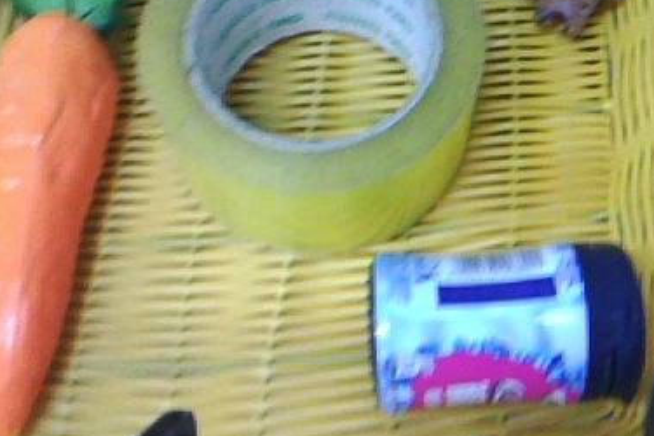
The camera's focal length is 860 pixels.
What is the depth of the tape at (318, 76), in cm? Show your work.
True size ≈ 10.9 cm
Edge pixels: (138, 44), (473, 105)
Apparent size = √((473 - 138)² + (105 - 44)²) = 341 px
Depth = focal length · true size / apparent size = 860 · 10.9 / 341 = 27.5 cm
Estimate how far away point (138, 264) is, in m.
0.302
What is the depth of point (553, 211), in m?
0.309
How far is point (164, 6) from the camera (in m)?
0.282
